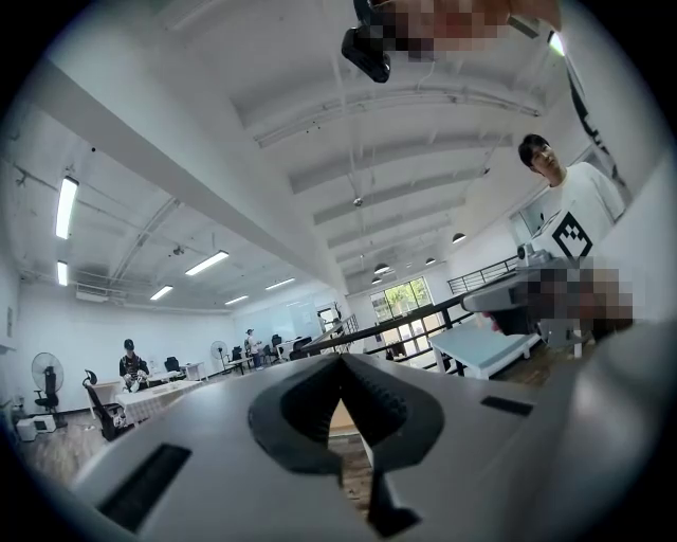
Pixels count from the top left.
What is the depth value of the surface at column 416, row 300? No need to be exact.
784 cm from the camera.

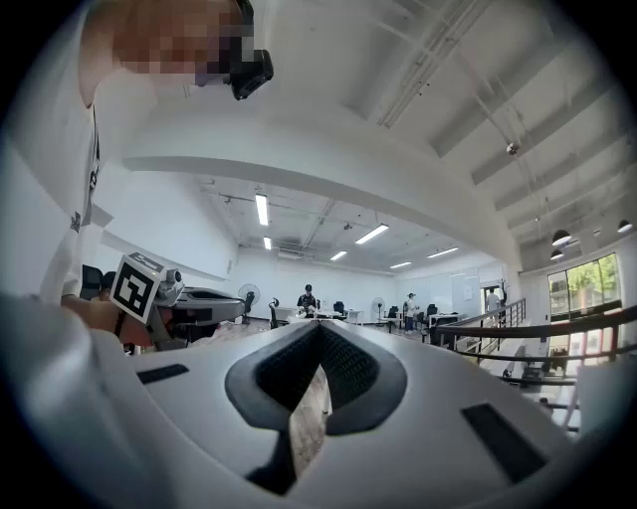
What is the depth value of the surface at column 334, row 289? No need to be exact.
728 cm from the camera.

